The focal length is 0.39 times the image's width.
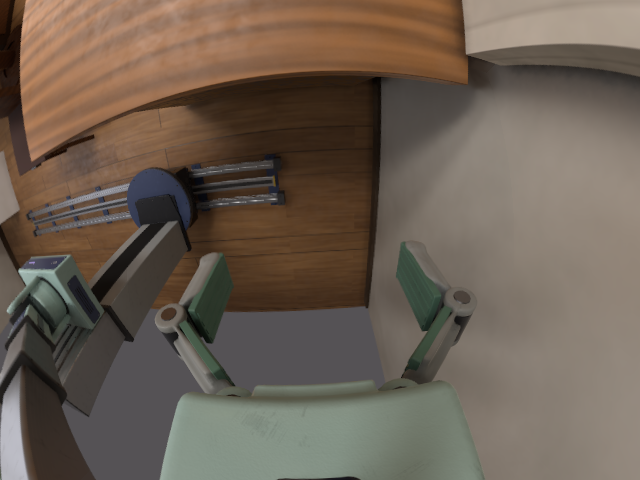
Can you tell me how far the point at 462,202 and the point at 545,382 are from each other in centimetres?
43.4

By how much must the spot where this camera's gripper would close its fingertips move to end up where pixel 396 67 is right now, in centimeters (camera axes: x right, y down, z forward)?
(12.2, -28.1, 17.0)

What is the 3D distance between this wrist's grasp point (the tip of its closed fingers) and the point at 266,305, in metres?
1.828

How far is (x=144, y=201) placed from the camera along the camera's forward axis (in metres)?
1.089

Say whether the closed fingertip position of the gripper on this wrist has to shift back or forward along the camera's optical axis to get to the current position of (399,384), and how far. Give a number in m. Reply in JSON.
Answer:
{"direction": "back", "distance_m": 0.075}

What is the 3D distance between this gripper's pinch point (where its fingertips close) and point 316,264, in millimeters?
1529

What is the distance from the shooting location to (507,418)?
0.973 ft

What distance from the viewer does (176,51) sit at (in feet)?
0.876

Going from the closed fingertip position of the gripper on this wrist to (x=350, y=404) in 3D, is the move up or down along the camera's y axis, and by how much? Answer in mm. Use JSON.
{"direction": "down", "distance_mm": 23}

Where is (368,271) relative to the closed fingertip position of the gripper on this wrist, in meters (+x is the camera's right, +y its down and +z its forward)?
(0.330, 0.198, 1.499)

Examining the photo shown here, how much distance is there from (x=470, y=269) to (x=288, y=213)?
1.118 metres

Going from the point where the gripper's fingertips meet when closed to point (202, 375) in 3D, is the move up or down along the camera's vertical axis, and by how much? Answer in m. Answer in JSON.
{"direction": "down", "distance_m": 0.034}

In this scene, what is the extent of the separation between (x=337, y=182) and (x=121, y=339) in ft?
4.262

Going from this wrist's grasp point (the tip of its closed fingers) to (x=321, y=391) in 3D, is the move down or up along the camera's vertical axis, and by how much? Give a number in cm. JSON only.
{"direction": "down", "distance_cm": 2.4}

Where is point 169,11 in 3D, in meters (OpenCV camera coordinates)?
(-0.246, -0.373, 0.224)

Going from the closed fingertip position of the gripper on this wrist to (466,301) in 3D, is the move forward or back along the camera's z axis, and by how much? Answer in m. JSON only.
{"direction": "back", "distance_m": 0.050}

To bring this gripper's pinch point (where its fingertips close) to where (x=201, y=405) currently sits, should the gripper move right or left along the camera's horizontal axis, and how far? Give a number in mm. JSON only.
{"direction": "left", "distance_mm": 24}

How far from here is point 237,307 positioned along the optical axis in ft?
6.078

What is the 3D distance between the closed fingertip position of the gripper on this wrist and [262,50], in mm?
342

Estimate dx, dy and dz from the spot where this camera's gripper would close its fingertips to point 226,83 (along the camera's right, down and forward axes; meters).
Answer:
(-0.145, -0.264, 0.185)
